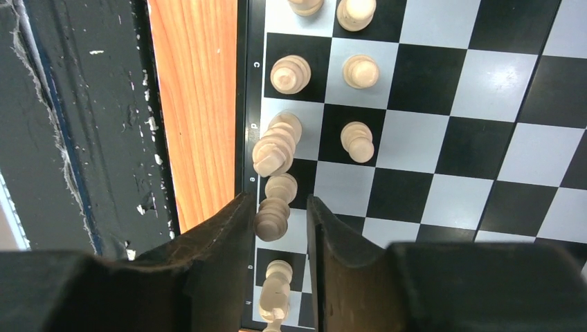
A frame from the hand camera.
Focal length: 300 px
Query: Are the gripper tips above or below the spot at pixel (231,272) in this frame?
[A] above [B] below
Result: A
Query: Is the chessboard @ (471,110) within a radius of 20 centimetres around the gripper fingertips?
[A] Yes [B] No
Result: A
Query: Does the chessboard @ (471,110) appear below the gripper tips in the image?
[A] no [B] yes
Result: A
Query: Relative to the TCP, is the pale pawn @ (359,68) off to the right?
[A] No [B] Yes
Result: B
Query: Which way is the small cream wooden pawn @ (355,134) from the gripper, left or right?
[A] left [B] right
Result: B
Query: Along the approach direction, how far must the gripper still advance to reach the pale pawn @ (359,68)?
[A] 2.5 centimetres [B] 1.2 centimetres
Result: A
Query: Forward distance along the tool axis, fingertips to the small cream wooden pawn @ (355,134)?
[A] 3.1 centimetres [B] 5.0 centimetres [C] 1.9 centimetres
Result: C
